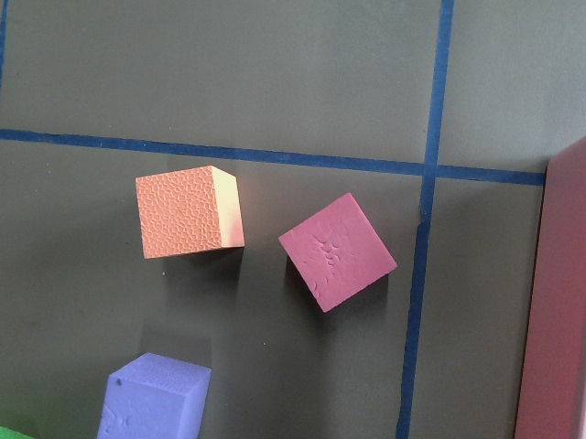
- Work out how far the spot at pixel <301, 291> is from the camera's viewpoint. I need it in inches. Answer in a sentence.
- The estimated depth of the spot at pixel <301, 291> from the camera is 13.8 inches.
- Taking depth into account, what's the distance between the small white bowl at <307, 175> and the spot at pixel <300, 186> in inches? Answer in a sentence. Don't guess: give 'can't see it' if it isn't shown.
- can't see it
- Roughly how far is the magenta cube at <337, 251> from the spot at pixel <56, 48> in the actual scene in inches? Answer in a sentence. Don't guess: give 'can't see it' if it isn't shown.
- Measured in 3D, the distance from the magenta cube at <337, 251> to the spot at pixel <56, 48> is 12.7 inches.
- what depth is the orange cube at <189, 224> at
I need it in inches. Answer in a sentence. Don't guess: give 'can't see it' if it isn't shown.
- In this image, the depth of the orange cube at <189, 224> is roughly 11.9 inches.
